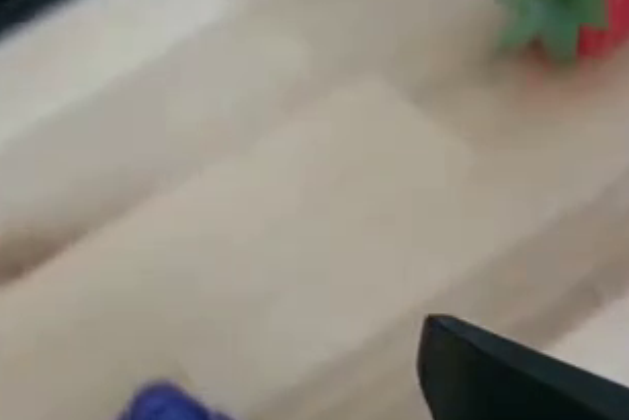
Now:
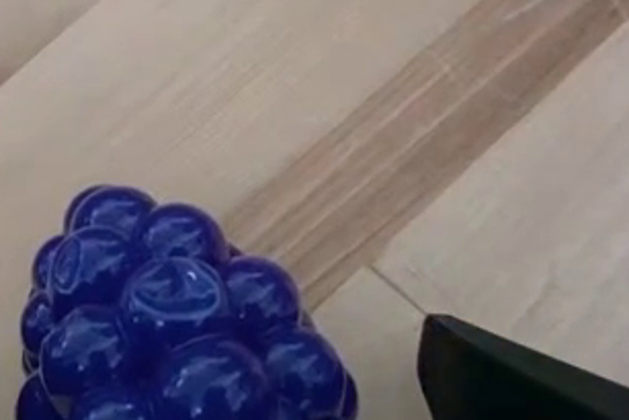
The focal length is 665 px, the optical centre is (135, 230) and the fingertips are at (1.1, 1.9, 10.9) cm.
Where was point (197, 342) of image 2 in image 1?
out of view
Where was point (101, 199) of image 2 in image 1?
[164, 403]
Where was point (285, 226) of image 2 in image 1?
out of view
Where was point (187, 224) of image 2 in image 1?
out of view
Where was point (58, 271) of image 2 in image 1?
out of view
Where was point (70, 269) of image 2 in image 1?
out of view
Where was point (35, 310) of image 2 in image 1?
out of view
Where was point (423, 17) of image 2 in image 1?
[444, 264]
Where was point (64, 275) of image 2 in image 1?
out of view
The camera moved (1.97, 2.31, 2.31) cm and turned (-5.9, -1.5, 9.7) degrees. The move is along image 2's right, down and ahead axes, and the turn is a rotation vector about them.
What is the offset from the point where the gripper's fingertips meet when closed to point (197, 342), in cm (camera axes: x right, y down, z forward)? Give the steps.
In image 1: out of view, so can't triangulate
Depth by eye: about 8.2 cm
Right of the camera = (x - centre x) * depth / focal length = (197 - 135) * 8.2 / 665 = 0.8 cm
Down from the camera = (y - centre y) * depth / focal length = (342 - 230) * 8.2 / 665 = 1.4 cm
From the fingertips = (right, down, depth) - fingertips = (0.8, 1.4, 8.2) - (1.1, 1.9, 10.9) = (-0.3, -0.5, -2.7) cm
Is that point where the fingertips would close? maybe
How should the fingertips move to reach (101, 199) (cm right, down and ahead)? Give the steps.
In image 1: (164, 403)
Lens distortion: small
Corrected for the turn = (164, 403) rotated by (5.9, 1.5, -9.7) degrees = (203, 324)
Shift in y = 324 - 199 = 125 px
Pixels from centre = 324 - 230 = 94 px
Depth = (focal length * move down - pixels from centre * move ahead) / shift = (665 * 2.31 - 94 * 2.31) / 125 = (1536.15 - 217.14) / 125 = 1319.01 / 125 = 10.6 cm
Right of the camera = (x - centre x) * depth / focal length = (101 - 135) * 10.6 / 665 = -0.5 cm
Down from the camera = (y - centre y) * depth / focal length = (199 - 230) * 10.6 / 665 = -0.5 cm
From the fingertips = (right, down, depth) - fingertips = (-0.5, -0.5, 10.6) - (1.1, 1.9, 10.9) = (-1.6, -2.4, -0.3) cm
Is that point where the fingertips would close? no
